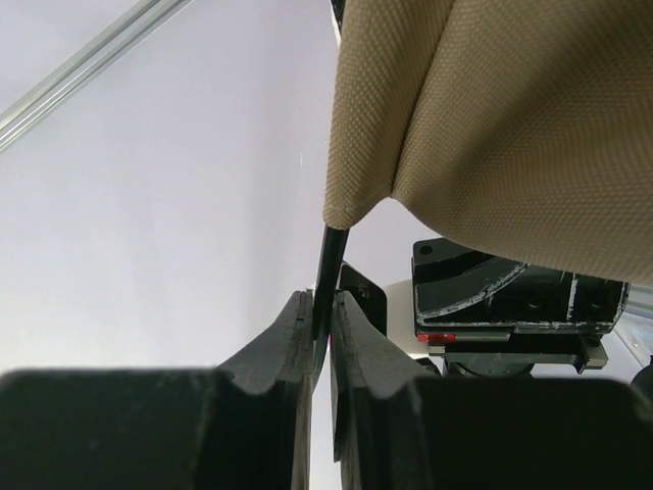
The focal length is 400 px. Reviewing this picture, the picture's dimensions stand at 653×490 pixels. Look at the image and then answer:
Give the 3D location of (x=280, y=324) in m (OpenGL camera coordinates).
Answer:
(-0.011, -0.020, -0.105)

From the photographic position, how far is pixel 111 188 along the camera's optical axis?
63.3cm

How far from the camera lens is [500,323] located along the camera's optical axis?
0.649 feet

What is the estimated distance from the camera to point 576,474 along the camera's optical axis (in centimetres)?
2.9

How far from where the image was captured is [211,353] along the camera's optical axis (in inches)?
25.33

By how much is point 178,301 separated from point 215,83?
35.3cm

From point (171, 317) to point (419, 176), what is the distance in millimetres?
612

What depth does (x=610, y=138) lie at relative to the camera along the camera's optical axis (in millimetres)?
82

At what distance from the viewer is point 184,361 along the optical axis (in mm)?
646

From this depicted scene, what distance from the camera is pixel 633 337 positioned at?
22.81 inches

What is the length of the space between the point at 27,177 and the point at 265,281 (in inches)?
16.40

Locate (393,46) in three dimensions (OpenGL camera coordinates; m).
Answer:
(0.015, 0.042, -0.082)

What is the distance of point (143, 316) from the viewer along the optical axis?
0.644 m

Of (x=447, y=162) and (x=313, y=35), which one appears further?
(x=313, y=35)

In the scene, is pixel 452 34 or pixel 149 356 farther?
pixel 149 356

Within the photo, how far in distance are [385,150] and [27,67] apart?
0.696 meters

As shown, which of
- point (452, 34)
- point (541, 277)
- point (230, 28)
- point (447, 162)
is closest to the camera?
point (452, 34)

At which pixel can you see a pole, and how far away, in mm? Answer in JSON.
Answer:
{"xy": [334, 250], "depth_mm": 114}
